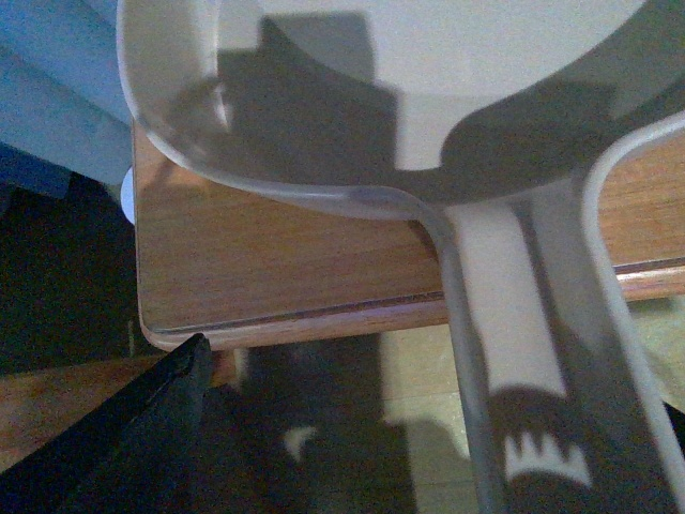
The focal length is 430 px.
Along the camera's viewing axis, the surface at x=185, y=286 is 177 mm out.
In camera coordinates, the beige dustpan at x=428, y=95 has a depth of 162 mm.
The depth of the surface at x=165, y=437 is 76 mm.
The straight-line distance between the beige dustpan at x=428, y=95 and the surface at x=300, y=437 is 619 mm.
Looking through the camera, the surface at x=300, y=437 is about 671 mm away.
